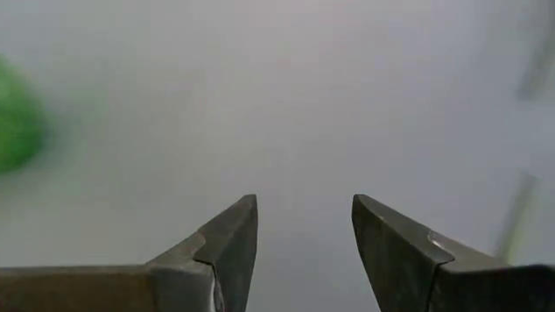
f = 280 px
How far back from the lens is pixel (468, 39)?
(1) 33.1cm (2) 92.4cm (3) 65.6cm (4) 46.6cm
1
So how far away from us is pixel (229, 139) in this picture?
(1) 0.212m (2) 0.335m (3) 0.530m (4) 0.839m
1
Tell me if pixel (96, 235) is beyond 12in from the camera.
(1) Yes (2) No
2
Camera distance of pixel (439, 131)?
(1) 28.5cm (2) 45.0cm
1
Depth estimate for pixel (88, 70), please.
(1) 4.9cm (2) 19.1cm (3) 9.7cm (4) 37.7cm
2
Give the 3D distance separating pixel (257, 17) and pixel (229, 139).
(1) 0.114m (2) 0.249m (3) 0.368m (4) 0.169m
1
